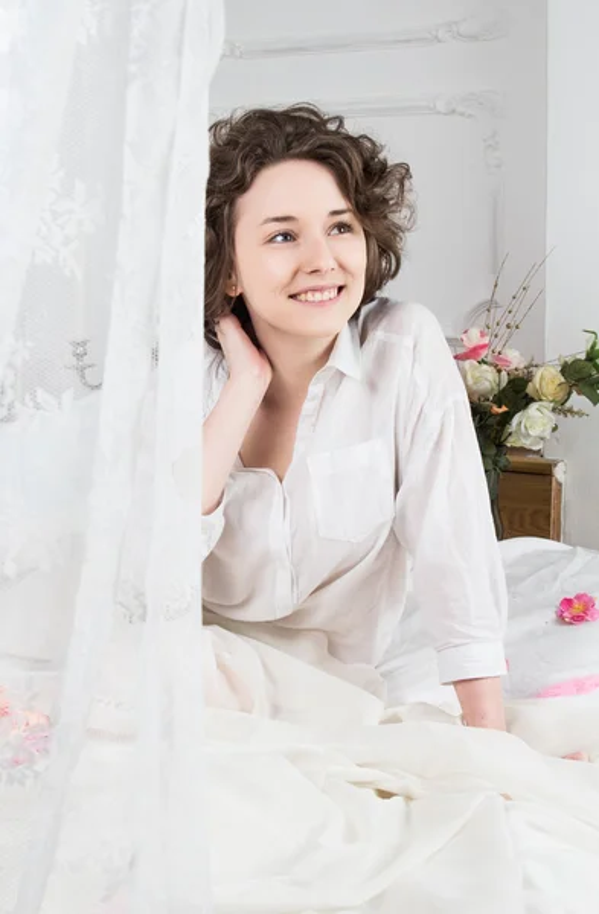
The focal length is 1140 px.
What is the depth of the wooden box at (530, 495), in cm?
311.7
